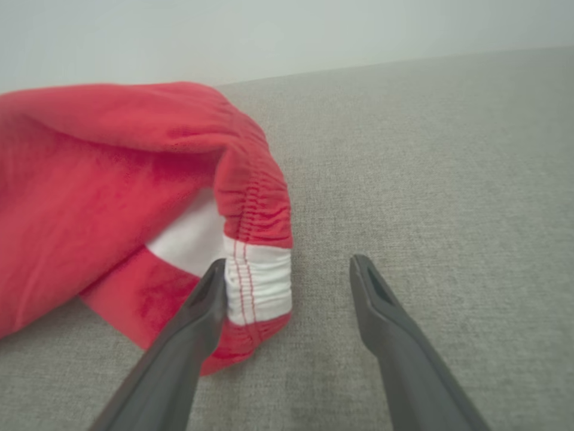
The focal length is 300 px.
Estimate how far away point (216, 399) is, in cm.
10.5
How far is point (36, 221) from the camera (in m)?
0.111
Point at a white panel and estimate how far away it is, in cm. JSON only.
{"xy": [256, 281], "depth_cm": 9.2}
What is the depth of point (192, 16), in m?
0.465
